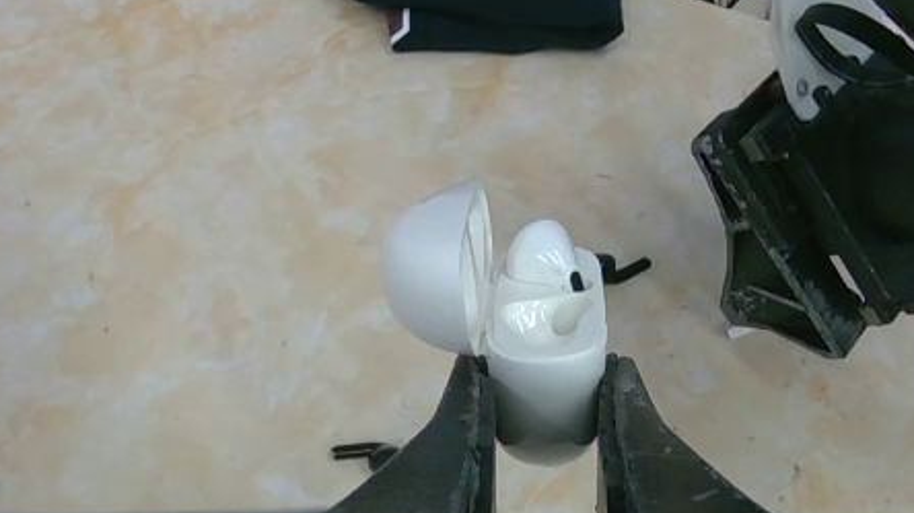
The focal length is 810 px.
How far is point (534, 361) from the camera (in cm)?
12.5
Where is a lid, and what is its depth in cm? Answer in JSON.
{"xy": [439, 260], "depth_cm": 13.1}
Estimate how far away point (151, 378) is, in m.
0.36
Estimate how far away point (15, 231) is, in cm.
39.4
